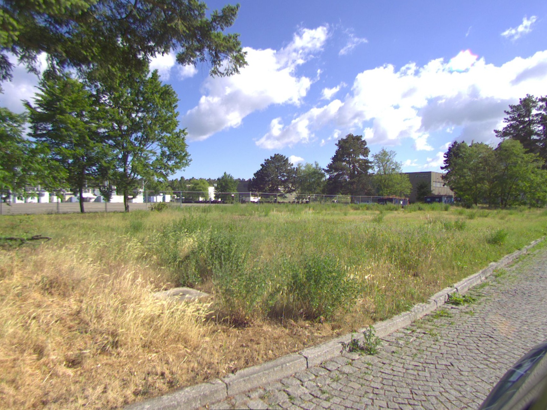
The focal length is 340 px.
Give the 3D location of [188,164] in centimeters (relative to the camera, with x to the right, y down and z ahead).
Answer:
(-704, -323, 2746)

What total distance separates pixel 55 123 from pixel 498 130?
77279 millimetres

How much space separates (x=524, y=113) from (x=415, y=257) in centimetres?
7641

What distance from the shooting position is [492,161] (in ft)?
175

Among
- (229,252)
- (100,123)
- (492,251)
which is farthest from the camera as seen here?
(100,123)

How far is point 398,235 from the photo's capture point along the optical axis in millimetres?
10098

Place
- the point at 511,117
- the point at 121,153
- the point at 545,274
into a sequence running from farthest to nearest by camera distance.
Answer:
the point at 511,117 → the point at 121,153 → the point at 545,274

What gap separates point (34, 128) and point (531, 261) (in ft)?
86.8

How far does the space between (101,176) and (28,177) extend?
15335mm

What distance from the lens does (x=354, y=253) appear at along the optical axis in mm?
7027

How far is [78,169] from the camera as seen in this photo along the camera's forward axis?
25442 mm

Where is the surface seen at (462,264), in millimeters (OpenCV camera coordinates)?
(3889, 1197, 7374)

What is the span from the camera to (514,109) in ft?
223

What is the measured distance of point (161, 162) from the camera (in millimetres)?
23668

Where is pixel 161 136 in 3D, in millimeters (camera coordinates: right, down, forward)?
(-8234, -4842, 24301)

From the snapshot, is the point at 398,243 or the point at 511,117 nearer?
the point at 398,243

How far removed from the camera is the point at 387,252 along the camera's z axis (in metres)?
7.65

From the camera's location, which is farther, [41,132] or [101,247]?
[41,132]

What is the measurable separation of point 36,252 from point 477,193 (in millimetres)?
57214

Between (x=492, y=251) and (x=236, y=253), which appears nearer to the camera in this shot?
(x=236, y=253)

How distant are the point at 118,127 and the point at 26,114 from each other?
5924mm

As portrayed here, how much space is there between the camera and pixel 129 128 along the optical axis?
82.8 feet

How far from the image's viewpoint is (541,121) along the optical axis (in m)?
70.2
